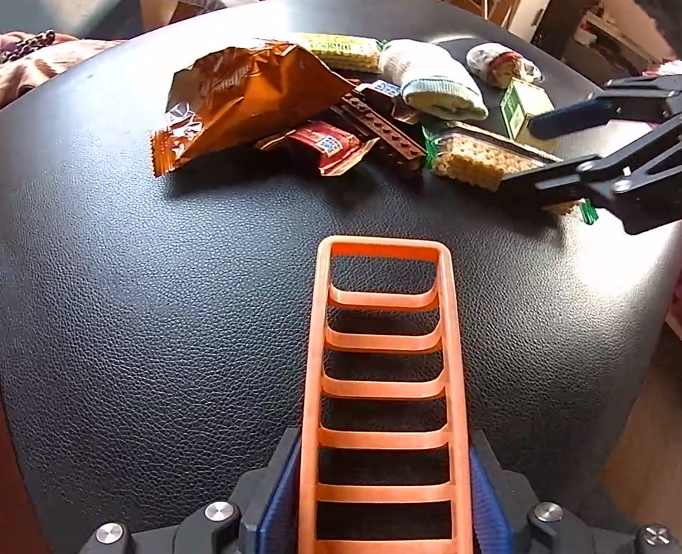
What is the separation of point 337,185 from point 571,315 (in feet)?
0.466

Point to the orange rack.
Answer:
[384, 431]

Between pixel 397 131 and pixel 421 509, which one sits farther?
pixel 397 131

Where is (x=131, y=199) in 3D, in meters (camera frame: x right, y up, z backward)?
(-0.115, 0.046, -0.187)

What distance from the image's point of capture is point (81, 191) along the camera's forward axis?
19.0 cm

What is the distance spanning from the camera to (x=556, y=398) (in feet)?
0.477

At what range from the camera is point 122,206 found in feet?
0.604

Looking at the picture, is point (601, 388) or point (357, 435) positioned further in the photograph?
point (601, 388)

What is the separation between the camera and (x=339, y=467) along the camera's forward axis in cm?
12.3

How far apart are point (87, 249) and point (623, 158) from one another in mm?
242

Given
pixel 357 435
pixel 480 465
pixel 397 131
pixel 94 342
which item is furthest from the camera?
pixel 397 131

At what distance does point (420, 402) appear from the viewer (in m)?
0.139

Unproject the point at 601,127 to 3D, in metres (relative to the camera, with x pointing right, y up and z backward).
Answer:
(0.274, 0.177, -0.326)

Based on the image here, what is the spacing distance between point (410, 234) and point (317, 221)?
1.82 inches

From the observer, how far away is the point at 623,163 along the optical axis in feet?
0.362

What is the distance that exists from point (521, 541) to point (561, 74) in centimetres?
55.0

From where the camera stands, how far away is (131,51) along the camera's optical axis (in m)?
0.310

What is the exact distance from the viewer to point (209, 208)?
0.613 feet
